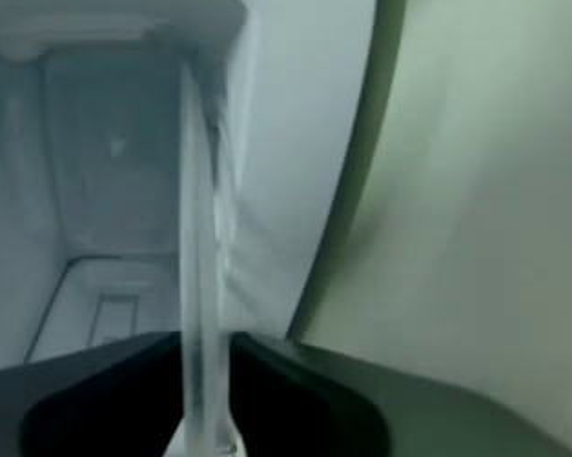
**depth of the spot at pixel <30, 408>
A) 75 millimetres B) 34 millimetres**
B

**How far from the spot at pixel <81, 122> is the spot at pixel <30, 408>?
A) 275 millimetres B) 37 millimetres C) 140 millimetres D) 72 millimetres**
A

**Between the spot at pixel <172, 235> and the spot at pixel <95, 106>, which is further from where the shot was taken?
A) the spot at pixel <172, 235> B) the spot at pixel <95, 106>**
A

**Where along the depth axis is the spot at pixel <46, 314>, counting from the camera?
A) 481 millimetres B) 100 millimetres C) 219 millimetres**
C

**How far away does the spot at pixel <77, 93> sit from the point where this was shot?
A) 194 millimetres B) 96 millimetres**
A

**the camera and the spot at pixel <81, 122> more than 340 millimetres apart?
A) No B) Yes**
A

